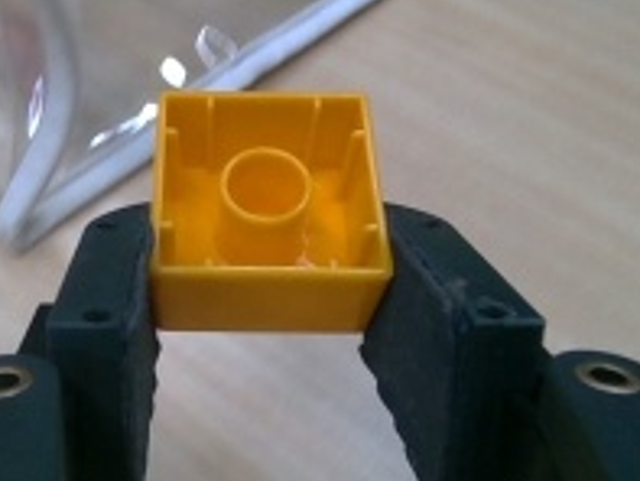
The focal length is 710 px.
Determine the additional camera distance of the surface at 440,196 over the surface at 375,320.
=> approximately 11.4 centimeters
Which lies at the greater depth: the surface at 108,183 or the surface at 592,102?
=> the surface at 592,102
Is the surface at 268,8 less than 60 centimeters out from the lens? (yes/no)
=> yes
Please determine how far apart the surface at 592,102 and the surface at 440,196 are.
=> approximately 7.3 centimeters
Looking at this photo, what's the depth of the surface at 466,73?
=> approximately 24.7 centimeters
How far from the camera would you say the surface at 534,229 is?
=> approximately 20.6 centimeters
